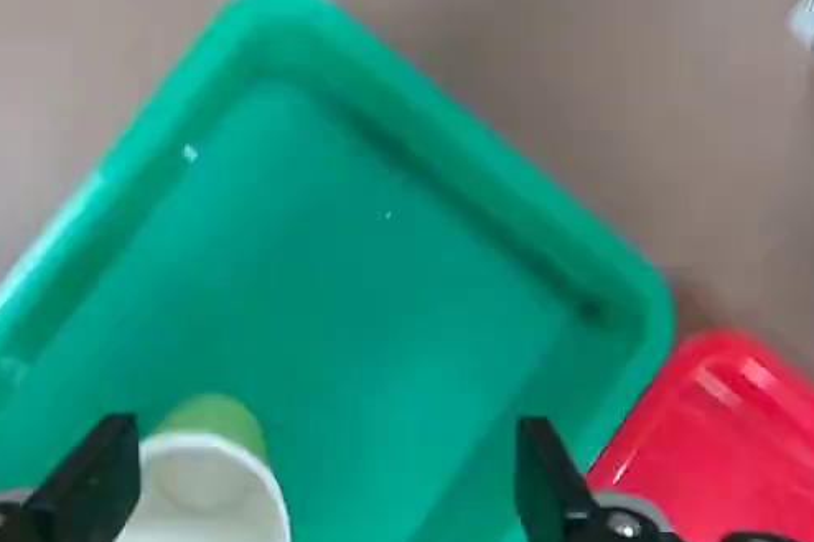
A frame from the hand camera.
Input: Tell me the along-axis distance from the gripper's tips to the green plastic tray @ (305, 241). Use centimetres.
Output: 16 cm
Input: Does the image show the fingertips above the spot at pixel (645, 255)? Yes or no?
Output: no
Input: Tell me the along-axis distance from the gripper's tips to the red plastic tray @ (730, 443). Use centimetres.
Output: 18 cm
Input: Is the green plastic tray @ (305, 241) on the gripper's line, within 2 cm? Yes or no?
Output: no
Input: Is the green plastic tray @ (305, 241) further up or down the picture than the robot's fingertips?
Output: up
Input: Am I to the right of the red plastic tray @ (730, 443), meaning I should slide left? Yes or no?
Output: no
